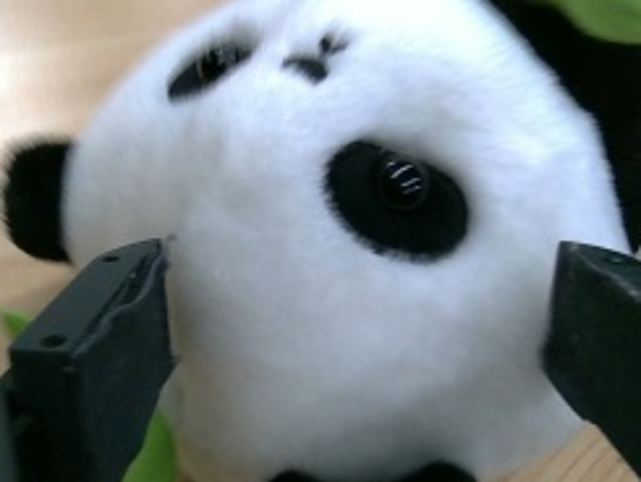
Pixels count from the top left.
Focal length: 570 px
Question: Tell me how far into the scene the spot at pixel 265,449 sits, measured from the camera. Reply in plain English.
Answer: The spot at pixel 265,449 is at a depth of 111 millimetres.

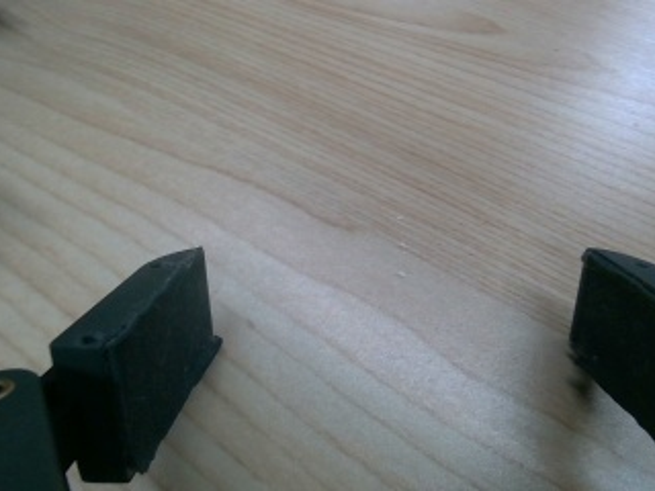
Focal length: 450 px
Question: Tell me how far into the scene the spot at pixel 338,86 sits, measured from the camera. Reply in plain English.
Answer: The spot at pixel 338,86 is at a depth of 139 millimetres.

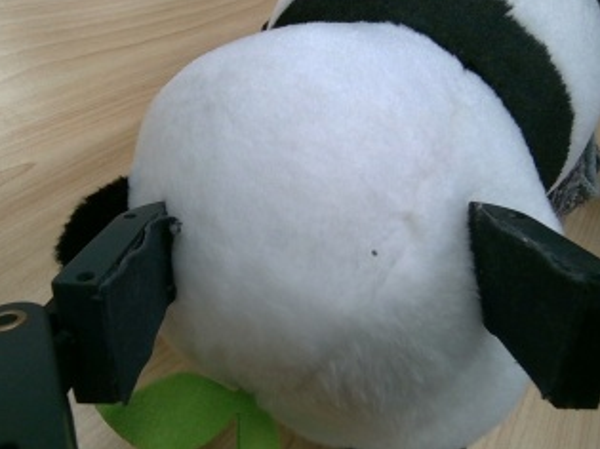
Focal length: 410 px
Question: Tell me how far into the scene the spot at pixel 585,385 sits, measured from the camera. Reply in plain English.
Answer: The spot at pixel 585,385 is at a depth of 69 millimetres.

